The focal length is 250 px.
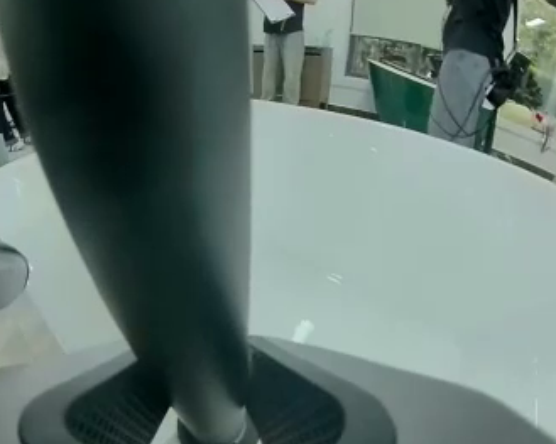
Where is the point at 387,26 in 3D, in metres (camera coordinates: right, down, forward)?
(1.253, -1.986, 2.278)

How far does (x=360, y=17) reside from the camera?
231.7 centimetres

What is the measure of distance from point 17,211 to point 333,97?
10.291ft

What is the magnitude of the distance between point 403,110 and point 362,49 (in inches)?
40.58

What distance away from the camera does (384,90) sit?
2.059 m

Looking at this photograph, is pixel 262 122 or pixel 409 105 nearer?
pixel 262 122

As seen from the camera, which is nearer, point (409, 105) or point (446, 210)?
point (446, 210)

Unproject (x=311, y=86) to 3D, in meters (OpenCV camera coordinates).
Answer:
(0.379, -1.323, 2.397)

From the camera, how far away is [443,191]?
21.09 inches

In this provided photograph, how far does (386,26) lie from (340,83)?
2.605 feet

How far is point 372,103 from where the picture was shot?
2.740 m

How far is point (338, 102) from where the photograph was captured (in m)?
2.845

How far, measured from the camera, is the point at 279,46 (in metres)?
2.002

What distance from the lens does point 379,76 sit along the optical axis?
201.1cm

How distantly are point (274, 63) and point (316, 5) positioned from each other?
105.3 cm

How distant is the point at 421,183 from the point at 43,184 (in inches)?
29.26

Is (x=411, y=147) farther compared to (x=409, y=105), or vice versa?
(x=409, y=105)

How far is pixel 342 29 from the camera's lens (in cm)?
241.9

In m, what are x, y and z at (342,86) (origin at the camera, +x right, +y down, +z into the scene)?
(0.781, -1.509, 2.752)

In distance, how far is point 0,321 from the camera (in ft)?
1.780

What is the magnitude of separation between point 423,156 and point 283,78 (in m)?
2.084
